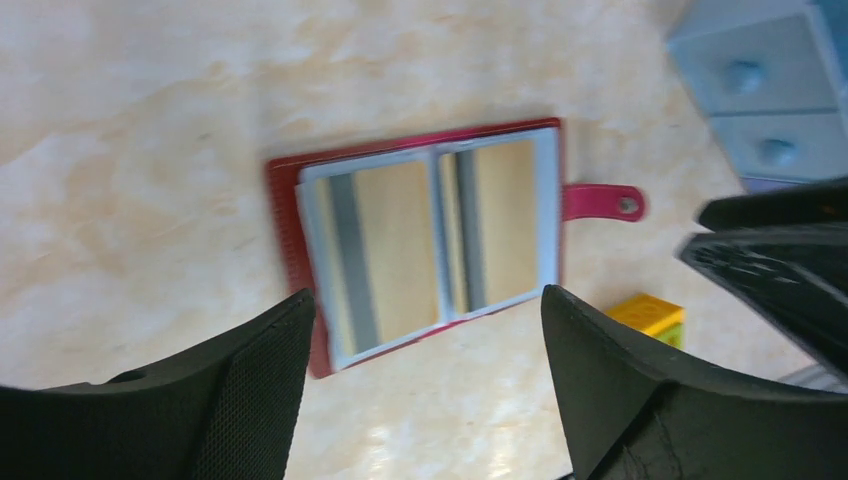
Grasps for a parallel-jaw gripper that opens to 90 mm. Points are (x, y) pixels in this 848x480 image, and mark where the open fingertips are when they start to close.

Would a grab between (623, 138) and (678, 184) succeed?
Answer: No

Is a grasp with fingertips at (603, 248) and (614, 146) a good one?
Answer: Yes

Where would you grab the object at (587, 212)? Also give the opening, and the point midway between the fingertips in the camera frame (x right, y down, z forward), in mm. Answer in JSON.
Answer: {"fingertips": [[566, 175], [629, 225]], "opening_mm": 70, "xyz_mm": [104, -23, 265]}

